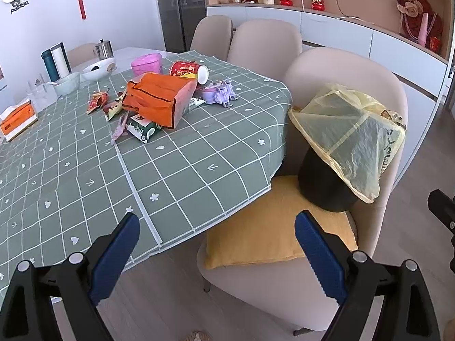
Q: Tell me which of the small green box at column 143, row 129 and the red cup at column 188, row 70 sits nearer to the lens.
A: the small green box
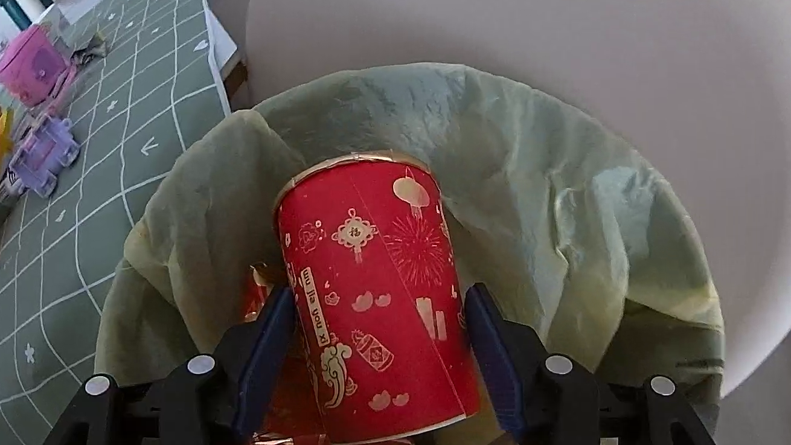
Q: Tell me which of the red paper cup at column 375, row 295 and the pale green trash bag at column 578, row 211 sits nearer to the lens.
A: the red paper cup
